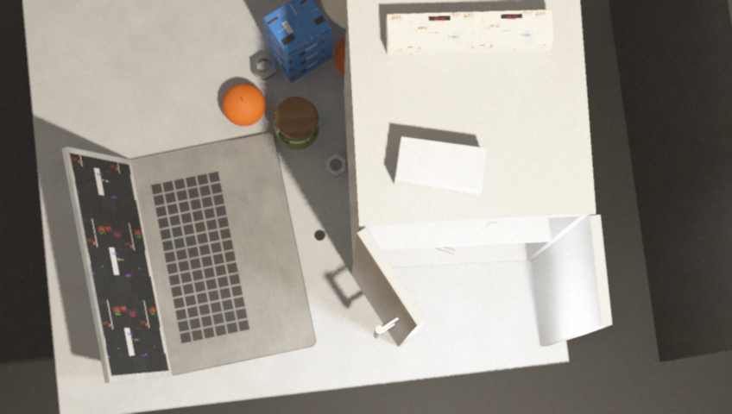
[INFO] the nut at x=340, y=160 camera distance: 255 cm
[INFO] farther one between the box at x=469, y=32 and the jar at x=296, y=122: The jar
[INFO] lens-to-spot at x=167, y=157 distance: 255 cm
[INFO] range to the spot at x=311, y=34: 239 cm
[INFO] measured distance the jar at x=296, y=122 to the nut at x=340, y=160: 12 cm
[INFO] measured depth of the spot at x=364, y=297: 254 cm
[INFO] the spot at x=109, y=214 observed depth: 243 cm
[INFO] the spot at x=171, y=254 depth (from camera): 253 cm
